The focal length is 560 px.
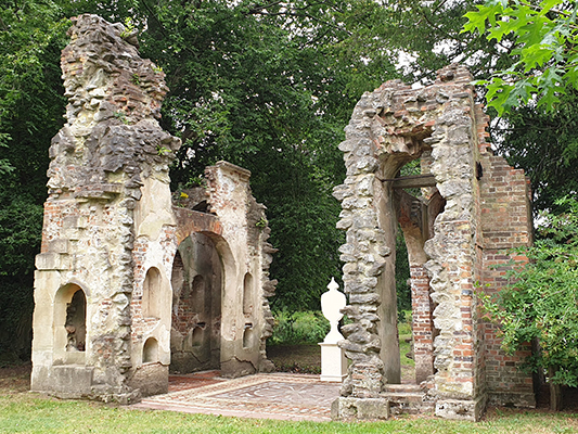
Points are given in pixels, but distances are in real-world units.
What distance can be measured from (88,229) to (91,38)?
4.02m

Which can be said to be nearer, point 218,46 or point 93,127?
point 93,127

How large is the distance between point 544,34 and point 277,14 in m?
15.3

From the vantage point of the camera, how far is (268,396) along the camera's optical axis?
1131 cm

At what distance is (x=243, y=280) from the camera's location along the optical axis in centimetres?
1488

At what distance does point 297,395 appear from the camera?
11405 millimetres

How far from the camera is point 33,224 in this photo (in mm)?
13312

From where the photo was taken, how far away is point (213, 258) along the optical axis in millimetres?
16226

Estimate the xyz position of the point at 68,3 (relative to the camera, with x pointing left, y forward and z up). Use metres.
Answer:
(6.10, 15.70, 5.91)

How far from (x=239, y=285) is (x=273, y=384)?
9.38 ft

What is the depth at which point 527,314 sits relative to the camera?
8.64m

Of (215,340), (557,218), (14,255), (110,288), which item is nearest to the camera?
(557,218)

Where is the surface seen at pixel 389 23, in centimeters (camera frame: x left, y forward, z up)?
(-267, 1483, 512)

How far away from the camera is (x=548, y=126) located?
13.8 m

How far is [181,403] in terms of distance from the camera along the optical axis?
10.5 meters

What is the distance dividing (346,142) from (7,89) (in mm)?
7812

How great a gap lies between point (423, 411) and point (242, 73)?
11408 millimetres

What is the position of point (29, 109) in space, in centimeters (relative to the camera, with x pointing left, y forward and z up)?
(661, 1446, 275)

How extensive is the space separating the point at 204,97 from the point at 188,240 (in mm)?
4165

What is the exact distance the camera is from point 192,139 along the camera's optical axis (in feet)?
54.0

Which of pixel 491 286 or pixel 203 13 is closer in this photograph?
pixel 491 286

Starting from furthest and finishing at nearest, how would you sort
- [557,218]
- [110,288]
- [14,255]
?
[14,255] > [110,288] > [557,218]

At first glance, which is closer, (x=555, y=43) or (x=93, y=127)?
(x=555, y=43)
